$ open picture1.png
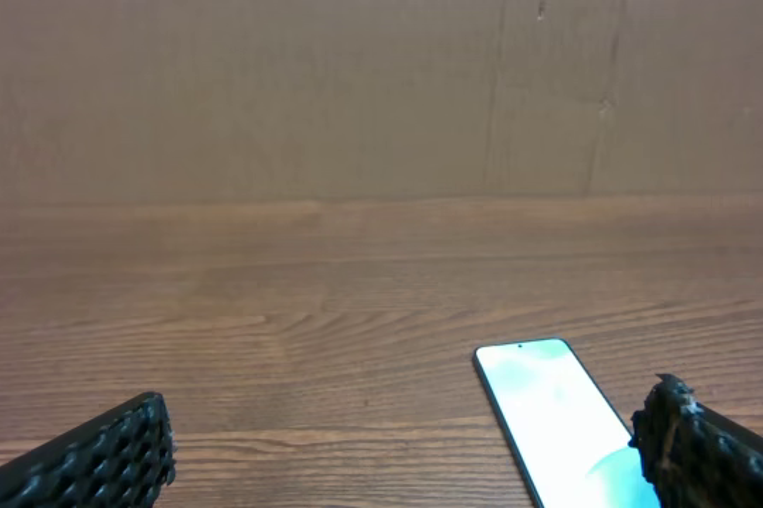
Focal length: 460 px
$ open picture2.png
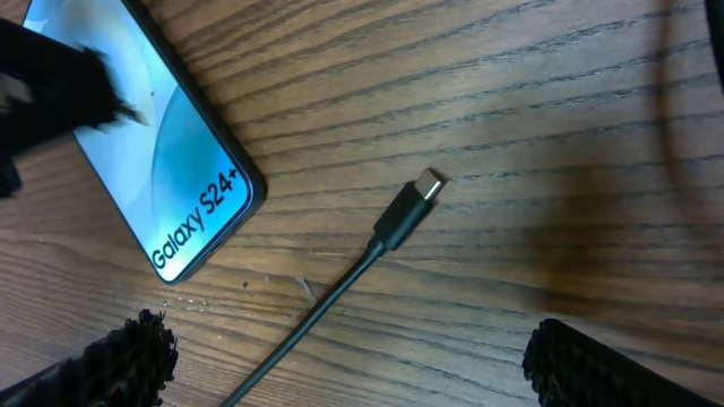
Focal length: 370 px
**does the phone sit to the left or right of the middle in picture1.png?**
right

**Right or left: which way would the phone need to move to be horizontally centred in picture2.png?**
right

